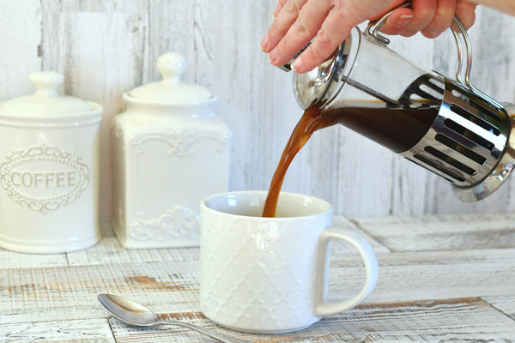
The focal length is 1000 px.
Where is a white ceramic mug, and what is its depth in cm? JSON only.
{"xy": [270, 261], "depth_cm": 73.6}
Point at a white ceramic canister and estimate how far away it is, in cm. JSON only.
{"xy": [166, 160], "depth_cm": 93.4}
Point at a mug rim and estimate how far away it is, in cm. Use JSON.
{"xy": [265, 192], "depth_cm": 81.5}
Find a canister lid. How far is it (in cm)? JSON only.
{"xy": [172, 84], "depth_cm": 94.7}
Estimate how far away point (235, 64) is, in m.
1.016
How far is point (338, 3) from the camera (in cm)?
72.0
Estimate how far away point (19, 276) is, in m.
0.854
